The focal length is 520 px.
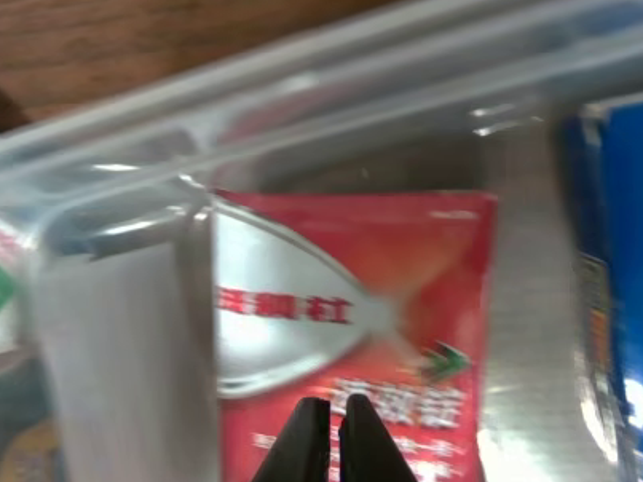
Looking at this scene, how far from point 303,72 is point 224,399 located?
9.4cm

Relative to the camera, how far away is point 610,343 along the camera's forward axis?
12.1 centimetres

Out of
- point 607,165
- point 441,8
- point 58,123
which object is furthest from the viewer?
point 58,123

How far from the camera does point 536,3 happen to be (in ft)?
0.446

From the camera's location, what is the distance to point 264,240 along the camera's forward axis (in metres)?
0.122

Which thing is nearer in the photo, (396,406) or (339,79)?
(396,406)

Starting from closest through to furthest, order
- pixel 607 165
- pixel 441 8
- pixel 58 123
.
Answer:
pixel 607 165 → pixel 441 8 → pixel 58 123

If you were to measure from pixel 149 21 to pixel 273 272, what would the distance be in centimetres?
9.7

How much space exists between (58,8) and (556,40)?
0.507ft

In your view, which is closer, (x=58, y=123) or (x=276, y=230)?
(x=276, y=230)

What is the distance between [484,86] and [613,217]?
0.171ft

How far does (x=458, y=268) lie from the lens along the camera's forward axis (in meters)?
0.111

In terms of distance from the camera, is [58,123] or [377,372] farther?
[58,123]

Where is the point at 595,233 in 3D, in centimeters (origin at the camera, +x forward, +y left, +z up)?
(11.8, -6.3, 0.2)

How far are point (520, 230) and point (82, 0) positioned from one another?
0.508 ft

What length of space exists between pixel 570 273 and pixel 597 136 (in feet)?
0.155

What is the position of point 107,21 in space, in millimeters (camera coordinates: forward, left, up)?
(166, 69, 71)

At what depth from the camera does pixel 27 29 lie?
173mm

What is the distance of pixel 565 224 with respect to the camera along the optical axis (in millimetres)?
141

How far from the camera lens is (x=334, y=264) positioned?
11.7 centimetres

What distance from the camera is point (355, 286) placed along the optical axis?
116 mm

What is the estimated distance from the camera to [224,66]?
0.520ft

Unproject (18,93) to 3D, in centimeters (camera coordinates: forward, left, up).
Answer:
(17.7, 10.4, 5.1)
